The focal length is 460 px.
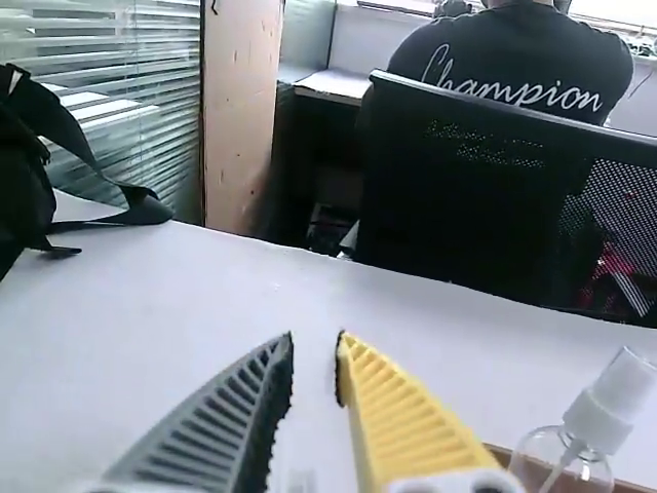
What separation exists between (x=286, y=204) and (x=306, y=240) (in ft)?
0.576

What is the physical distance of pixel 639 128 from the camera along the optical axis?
1.832m

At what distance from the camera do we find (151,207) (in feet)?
1.700

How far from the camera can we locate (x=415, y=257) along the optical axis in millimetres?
635

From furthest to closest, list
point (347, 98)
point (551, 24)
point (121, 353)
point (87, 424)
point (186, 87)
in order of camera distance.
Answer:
1. point (347, 98)
2. point (186, 87)
3. point (551, 24)
4. point (121, 353)
5. point (87, 424)

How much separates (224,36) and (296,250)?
744mm

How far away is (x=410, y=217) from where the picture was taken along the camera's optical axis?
0.602 meters

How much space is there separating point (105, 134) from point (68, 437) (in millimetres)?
643

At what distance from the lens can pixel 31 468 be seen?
25.5cm

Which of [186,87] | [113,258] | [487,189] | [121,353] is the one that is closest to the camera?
[121,353]

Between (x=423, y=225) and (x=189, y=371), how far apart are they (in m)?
0.370

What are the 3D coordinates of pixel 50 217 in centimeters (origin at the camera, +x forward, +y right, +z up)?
(47.0, -28.1, 3.0)

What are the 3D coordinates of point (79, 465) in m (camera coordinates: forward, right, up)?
(0.258, -0.139, -0.121)

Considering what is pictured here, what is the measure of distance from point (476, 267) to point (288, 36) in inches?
51.45

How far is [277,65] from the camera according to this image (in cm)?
140.0

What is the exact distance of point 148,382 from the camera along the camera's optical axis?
1.034ft

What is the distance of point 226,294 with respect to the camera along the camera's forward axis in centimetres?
42.0

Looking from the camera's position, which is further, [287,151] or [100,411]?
[287,151]

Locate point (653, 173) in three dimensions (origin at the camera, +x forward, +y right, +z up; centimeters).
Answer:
(47.7, 33.4, 7.6)

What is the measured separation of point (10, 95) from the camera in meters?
0.399

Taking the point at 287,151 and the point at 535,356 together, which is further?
the point at 287,151

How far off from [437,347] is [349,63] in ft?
6.314

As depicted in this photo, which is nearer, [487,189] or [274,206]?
[487,189]
